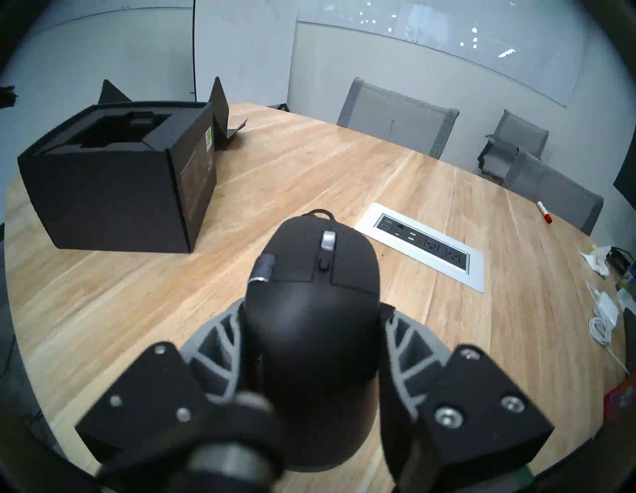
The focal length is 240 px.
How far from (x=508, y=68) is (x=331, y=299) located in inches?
104.47

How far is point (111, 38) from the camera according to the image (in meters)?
1.142

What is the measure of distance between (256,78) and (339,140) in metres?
1.960

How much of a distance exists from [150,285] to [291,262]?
27.0 cm

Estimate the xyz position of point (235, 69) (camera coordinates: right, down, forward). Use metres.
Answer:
(-0.690, -1.493, 1.932)

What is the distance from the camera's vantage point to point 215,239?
0.362 meters

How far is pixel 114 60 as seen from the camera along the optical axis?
1.257m

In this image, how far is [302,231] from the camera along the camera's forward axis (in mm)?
124

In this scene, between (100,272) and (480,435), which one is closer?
(480,435)

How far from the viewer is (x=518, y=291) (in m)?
0.386

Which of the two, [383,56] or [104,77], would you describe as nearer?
[104,77]

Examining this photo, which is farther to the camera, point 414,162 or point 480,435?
point 414,162

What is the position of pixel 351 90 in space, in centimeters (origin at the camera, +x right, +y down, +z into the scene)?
(15.4, -62.8, 96.3)

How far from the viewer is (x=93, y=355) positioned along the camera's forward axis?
20.6 cm

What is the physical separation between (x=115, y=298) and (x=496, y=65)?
2.731 m

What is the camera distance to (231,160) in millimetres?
563

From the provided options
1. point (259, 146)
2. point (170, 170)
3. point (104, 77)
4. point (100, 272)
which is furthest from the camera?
point (104, 77)

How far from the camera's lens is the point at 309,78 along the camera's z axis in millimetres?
2540

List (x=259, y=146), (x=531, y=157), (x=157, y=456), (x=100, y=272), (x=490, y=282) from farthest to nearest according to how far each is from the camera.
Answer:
(x=531, y=157) > (x=259, y=146) > (x=490, y=282) > (x=100, y=272) > (x=157, y=456)

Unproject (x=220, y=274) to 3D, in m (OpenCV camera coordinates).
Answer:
(-0.126, 0.045, 0.316)

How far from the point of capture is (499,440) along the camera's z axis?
41 mm

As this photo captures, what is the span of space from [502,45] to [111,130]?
8.705 ft

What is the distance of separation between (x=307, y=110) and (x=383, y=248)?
2.806 metres
